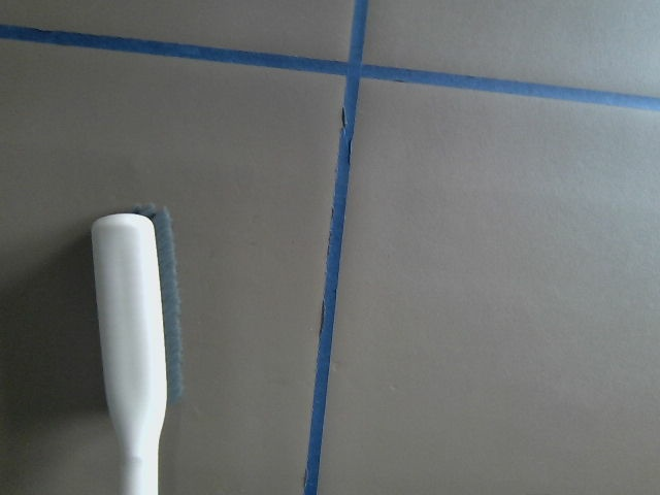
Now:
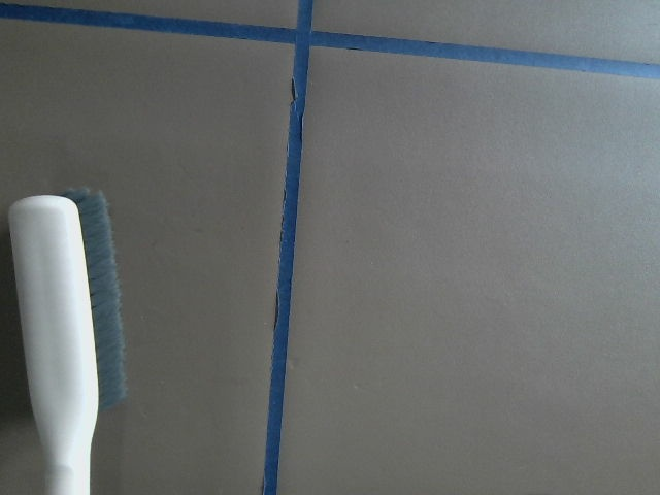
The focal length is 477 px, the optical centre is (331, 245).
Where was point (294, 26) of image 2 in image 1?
[346, 59]
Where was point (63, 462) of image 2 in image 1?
[136, 454]
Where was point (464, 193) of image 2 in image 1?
[496, 214]
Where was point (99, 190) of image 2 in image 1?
[164, 206]
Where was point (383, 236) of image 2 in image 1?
[421, 252]
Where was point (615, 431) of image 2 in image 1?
[626, 433]
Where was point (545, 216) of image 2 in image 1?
[569, 236]
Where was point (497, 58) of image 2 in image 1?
[530, 91]
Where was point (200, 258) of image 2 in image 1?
[254, 269]
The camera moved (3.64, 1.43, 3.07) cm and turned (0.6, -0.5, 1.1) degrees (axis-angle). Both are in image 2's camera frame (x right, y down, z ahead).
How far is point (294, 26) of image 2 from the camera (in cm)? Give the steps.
In image 1: (346, 59)
Lens distortion: small
Without the rotation = (346, 59) rotated by (-0.6, 0.5, -1.1) degrees = (347, 64)
Shift in x = 347 - 294 = 53 px
Pixels from centre = 347 - 331 = 16 px
Depth = (focal length · move right - pixels from centre · move ahead) / shift = (477 · 3.64 - 16 · 3.07) / 53 = (1736.28 - 49.12) / 53 = 1687.16 / 53 = 31.8 cm
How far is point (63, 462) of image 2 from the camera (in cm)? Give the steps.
In image 1: (136, 454)
Lens distortion: small
Without the rotation = (136, 454) rotated by (-0.6, 0.5, -1.1) degrees = (144, 463)
Shift in x = 144 - 63 = 81 px
Pixels from centre = 144 - 331 = -187 px
Depth = (focal length · move right - pixels from centre · move ahead) / shift = (477 · 3.64 - (-187) · 3.07) / 81 = (1736.28 - (-574.09)) / 81 = 2310.37 / 81 = 28.5 cm
